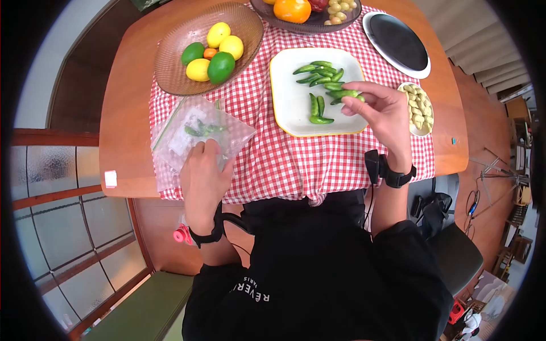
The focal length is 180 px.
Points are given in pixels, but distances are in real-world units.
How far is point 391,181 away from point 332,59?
293 mm

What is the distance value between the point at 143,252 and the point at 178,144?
171.3cm

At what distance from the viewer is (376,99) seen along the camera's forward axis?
0.228 meters

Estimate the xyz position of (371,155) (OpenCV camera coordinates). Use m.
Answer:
(0.168, -0.026, 0.285)

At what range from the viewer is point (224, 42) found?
0.994 ft

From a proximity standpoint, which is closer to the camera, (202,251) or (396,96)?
(396,96)

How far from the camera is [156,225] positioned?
1.402 m

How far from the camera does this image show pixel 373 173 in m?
0.301

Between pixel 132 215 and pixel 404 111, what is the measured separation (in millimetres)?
1986

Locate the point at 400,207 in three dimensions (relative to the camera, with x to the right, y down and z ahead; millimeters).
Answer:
(254, 79, 294)

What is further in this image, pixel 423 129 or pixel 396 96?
pixel 423 129

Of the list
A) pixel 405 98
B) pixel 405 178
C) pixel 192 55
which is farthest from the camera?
pixel 192 55

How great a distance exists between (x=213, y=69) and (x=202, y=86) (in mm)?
73

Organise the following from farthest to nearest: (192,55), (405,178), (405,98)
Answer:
(192,55), (405,178), (405,98)

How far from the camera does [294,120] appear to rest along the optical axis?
0.342 metres

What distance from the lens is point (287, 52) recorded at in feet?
1.045

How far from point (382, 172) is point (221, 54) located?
0.385m

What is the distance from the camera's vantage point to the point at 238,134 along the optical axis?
358mm

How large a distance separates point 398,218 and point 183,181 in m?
0.424

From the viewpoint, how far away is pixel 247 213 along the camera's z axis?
0.574 metres

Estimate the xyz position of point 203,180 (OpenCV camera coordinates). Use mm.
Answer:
(-116, 16, 249)

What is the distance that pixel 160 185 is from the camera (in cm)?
36.0

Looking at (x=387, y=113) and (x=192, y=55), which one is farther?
(x=192, y=55)
